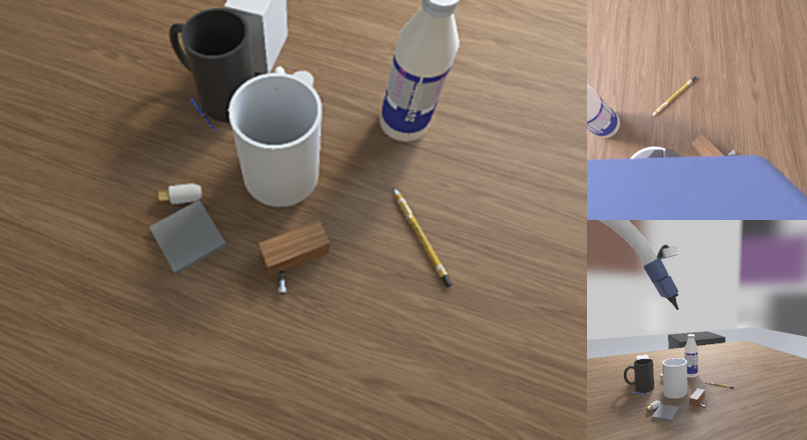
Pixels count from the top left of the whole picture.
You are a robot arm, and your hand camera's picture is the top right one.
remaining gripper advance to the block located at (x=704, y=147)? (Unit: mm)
~251 millimetres.

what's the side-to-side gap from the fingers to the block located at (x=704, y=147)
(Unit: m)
0.07 metres to the right.

